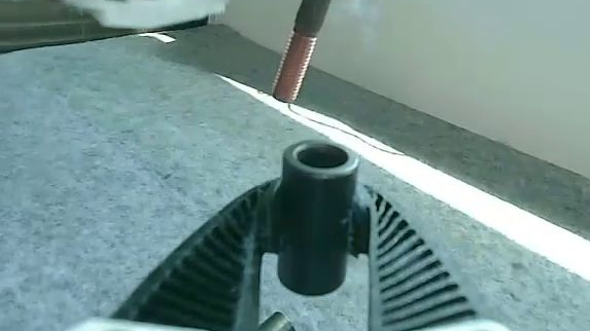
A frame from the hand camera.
The width of the black cylindrical metal sleeve @ [314, 195] is 0.019 m.
The maximum extent of the black cylindrical metal sleeve @ [314, 195] is roughly 0.040 m.
In this image, the depth of the black cylindrical metal sleeve @ [314, 195] is roughly 0.111 m.
